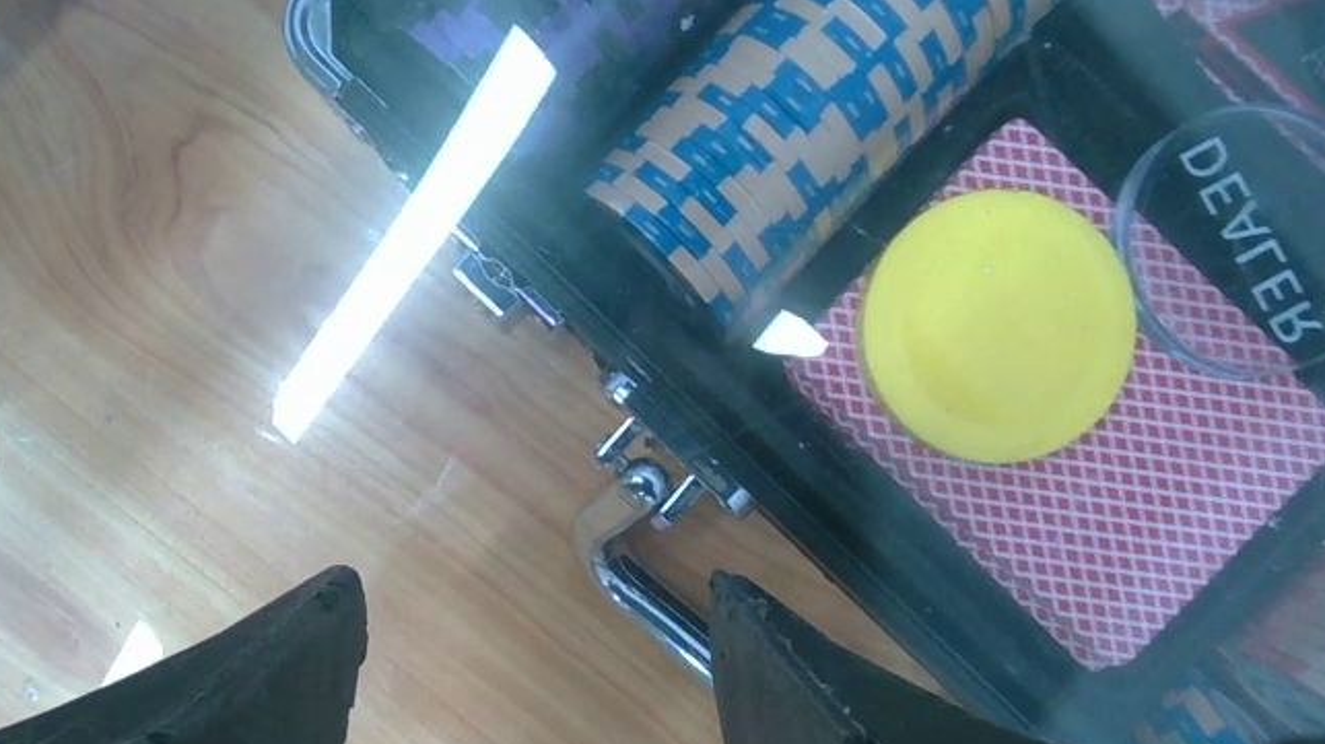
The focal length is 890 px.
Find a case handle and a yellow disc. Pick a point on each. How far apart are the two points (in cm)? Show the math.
Case handle: at (629, 571), depth ≈ 18.4 cm
Yellow disc: at (996, 328), depth ≈ 15.9 cm
Difference across the image ≈ 8.0 cm
Depth difference = 18.4 - 15.9 = 2.5 cm
Total distance = sqrt(difference across the image^2 + depth difference^2) = sqrt(8.0^2 + 2.5^2) = 8.4 cm
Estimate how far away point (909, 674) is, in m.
0.180
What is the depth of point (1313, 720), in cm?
14.9
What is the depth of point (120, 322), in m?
0.192
